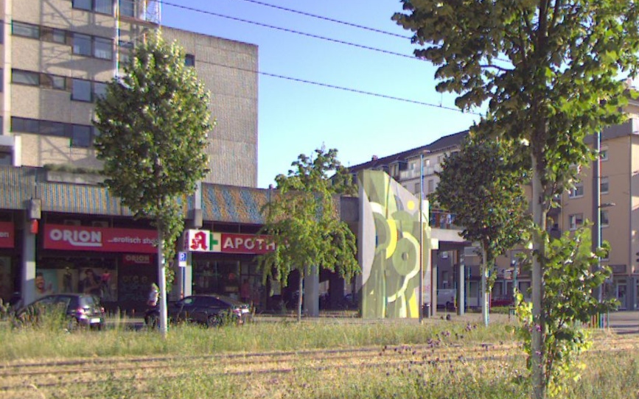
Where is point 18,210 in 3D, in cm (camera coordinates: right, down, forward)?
(-1404, 64, 3653)

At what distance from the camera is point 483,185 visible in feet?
71.3

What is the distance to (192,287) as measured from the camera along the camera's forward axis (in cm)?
4440

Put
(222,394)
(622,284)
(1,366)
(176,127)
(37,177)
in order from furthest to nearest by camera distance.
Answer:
(622,284) > (37,177) > (176,127) > (1,366) > (222,394)

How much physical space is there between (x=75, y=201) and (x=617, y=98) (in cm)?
3121

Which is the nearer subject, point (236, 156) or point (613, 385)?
point (613, 385)

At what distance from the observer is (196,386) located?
740 centimetres

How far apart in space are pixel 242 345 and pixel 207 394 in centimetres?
813

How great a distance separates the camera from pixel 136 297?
42.4m

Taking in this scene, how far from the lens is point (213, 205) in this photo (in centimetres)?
3768

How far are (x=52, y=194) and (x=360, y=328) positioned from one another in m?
20.3

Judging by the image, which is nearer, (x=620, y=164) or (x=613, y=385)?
(x=613, y=385)

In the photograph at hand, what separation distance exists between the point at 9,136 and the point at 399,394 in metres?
37.5

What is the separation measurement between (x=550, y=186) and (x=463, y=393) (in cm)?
223

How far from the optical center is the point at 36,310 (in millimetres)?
16353

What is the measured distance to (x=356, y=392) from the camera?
7274mm

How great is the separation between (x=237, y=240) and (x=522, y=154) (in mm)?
33146

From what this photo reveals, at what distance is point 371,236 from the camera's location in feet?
138

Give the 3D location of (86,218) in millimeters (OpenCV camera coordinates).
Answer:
(-12530, 1095, 41663)

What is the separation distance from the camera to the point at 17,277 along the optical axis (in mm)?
40577

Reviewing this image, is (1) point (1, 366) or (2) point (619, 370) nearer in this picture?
(2) point (619, 370)

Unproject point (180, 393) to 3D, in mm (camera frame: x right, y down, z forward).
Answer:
(-1333, 1830, 7171)

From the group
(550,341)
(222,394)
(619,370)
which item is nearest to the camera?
(550,341)
